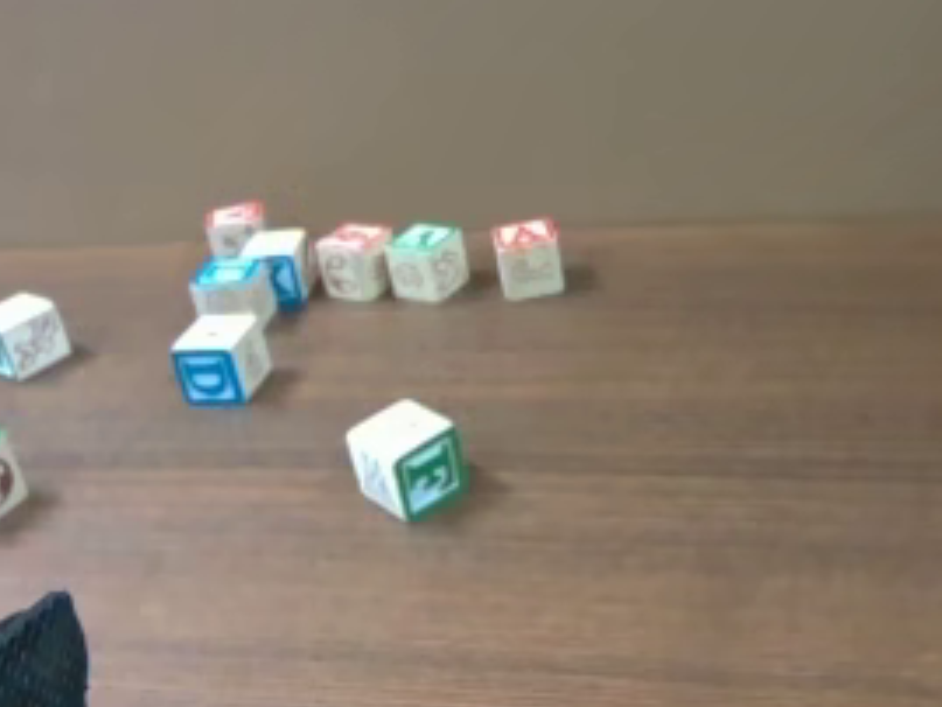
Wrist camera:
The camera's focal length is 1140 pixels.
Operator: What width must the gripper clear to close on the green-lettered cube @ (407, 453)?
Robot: around 4.0 cm
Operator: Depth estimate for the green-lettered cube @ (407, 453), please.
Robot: around 41.1 cm
